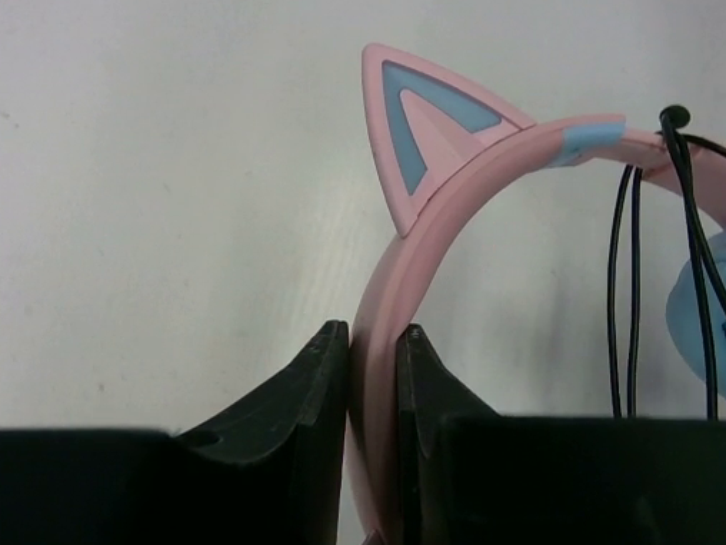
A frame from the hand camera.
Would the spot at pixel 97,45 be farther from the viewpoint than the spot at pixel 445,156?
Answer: Yes
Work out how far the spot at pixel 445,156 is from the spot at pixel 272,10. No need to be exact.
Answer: 0.25 meters
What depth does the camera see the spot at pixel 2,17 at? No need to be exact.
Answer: 0.33 meters
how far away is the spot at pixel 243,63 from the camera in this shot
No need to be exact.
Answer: 0.33 meters
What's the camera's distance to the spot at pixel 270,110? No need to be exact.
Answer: 0.32 meters
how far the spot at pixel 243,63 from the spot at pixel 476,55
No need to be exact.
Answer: 0.14 meters
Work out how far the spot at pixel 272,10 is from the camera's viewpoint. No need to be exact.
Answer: 0.34 meters
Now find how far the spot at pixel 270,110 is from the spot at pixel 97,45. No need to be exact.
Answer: 0.11 meters
